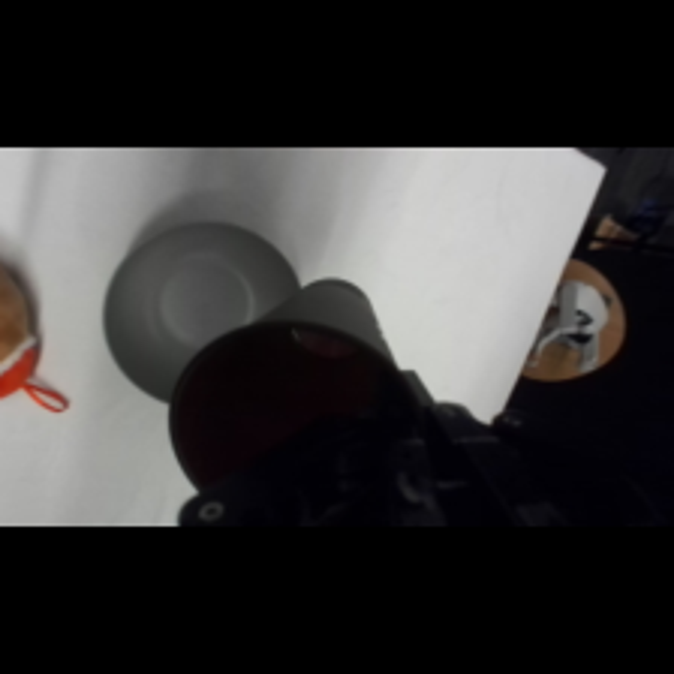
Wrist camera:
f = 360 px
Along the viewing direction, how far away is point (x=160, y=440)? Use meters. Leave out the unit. 0.409
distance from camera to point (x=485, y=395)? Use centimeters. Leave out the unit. 60.6
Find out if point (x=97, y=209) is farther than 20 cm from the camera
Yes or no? Yes
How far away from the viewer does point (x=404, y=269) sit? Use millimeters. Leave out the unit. 468
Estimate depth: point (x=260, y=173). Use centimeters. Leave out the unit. 36.7
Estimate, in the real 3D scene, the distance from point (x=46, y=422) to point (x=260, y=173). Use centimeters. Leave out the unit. 32.6
